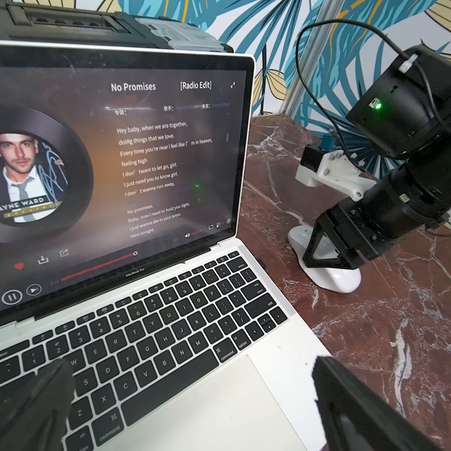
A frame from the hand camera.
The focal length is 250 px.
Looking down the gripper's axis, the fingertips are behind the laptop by 0.135m.
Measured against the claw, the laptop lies left.
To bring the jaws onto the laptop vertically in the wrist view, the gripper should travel 0.038m up.
